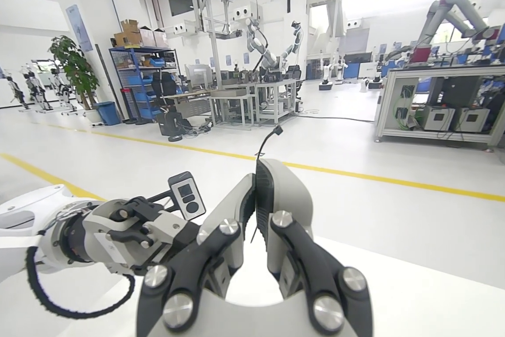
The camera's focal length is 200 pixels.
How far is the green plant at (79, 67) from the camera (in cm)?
422.4
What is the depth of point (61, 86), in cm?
517.9
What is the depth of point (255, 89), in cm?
386.3
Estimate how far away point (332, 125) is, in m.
3.700
